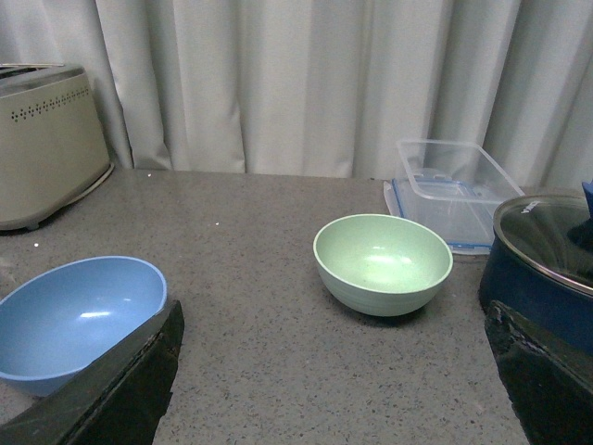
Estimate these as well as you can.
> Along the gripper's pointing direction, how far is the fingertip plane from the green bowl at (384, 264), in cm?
~26.9 cm
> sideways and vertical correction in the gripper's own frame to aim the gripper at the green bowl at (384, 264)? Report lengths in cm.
Right: 9.1 cm, down: 17.9 cm
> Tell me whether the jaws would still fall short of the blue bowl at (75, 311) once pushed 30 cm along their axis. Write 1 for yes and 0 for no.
0
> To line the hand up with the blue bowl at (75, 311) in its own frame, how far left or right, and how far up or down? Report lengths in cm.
Left: 22.2 cm, down: 17.8 cm
